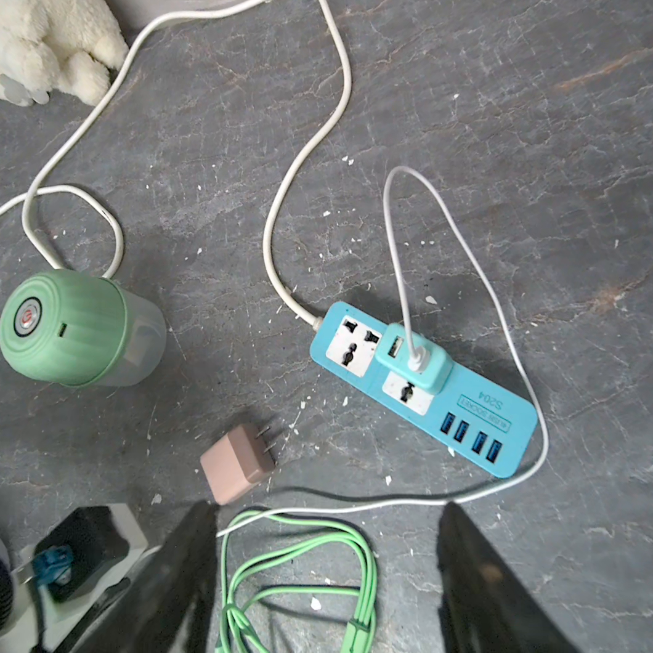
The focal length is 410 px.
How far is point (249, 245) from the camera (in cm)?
40.1
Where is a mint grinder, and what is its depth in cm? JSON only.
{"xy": [61, 329], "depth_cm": 30.2}
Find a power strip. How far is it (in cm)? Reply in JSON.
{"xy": [477, 420], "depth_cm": 26.8}
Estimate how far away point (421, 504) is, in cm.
29.4
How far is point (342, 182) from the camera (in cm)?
38.6
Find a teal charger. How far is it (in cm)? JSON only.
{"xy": [421, 362], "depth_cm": 23.1}
